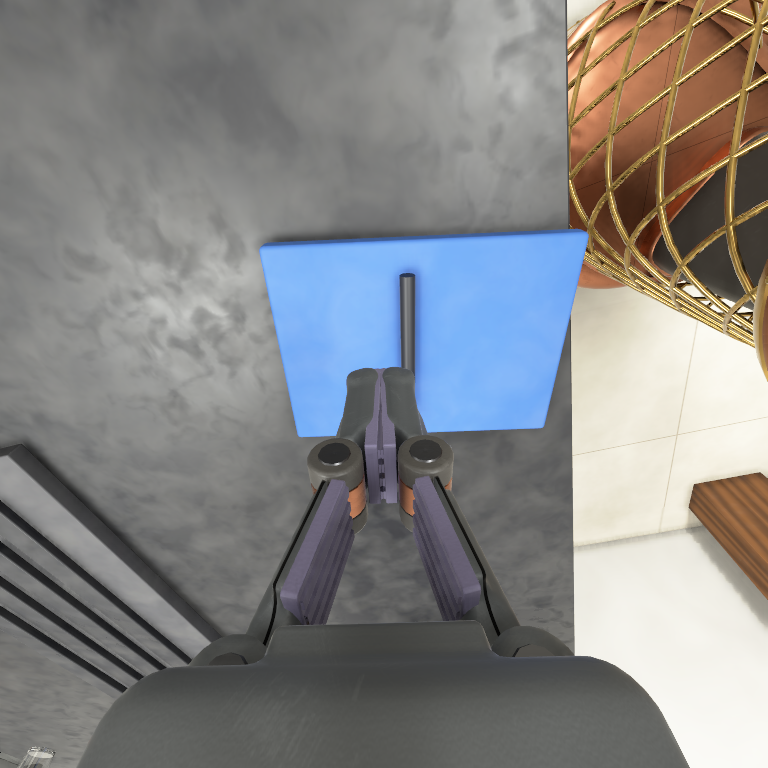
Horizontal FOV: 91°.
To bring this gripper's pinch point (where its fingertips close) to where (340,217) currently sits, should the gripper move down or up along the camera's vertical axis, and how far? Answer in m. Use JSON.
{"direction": "up", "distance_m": 0.134}

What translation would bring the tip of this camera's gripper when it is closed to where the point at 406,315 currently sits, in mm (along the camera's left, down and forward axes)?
(-18, -64, 152)

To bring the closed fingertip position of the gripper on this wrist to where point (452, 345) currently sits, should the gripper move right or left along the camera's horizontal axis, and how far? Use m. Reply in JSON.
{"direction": "right", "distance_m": 0.058}

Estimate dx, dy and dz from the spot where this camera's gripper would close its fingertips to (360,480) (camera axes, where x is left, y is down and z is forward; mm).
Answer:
(5, 15, -35)

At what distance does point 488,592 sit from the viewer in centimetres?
7.3

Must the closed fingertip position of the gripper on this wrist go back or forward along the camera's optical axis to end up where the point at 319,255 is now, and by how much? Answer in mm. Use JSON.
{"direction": "forward", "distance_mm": 139}

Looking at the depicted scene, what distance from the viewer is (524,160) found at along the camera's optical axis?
26.0cm

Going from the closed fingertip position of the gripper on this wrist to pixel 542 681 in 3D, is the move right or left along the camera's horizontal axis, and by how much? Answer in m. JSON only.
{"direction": "right", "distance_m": 0.020}

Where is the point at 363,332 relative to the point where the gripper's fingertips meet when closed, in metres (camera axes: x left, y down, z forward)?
(0.016, -0.053, 0.172)

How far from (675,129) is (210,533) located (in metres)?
1.074

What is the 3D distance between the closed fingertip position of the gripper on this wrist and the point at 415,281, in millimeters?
176

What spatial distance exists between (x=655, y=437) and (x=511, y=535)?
49.95 inches

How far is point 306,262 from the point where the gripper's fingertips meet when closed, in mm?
182

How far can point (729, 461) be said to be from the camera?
58.36 inches

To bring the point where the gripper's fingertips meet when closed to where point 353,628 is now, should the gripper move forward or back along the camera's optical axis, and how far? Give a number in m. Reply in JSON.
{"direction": "back", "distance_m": 0.079}

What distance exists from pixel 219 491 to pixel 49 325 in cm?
22.6

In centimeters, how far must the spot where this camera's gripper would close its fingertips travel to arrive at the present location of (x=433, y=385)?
20.5

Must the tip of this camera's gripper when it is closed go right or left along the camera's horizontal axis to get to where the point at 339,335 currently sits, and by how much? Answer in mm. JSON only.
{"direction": "left", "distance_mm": 36}

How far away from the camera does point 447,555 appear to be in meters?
0.076

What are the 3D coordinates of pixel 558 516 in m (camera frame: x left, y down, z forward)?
(-0.213, 0.162, 0.459)
